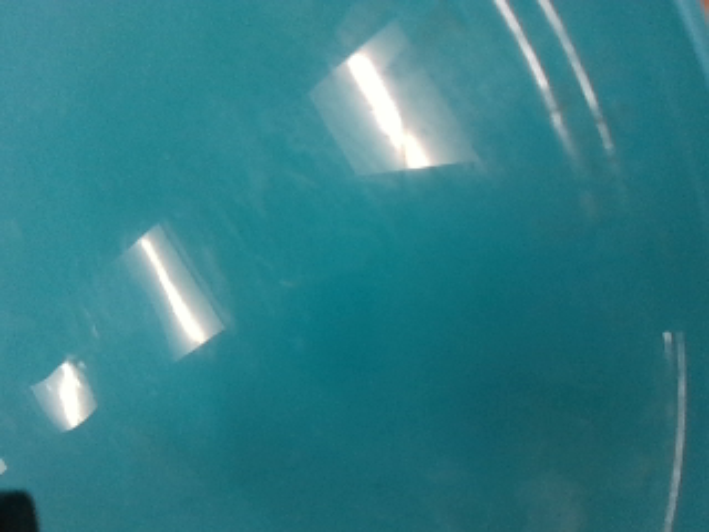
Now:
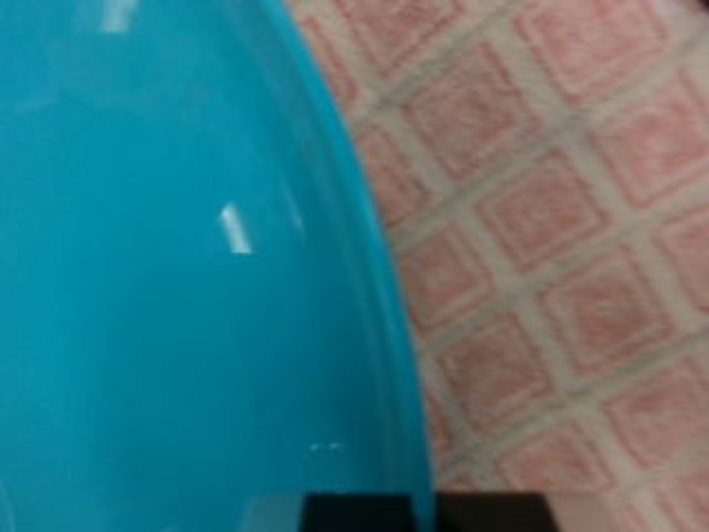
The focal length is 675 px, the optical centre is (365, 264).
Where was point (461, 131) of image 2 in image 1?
out of view
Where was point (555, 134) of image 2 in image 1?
out of view
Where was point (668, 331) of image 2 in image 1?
out of view
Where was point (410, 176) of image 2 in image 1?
out of view
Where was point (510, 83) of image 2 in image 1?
out of view
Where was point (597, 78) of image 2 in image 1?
out of view
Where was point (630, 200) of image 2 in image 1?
out of view
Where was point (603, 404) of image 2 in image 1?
out of view
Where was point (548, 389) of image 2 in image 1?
out of view
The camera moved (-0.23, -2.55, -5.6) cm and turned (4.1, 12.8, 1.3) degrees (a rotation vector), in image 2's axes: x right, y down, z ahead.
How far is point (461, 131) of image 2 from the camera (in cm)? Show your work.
Match in image 1: out of view, so can't triangulate
Depth by eye ~ 11.8 cm
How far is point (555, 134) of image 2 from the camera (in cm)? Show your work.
Match in image 1: out of view, so can't triangulate
Depth by eye ~ 11.5 cm
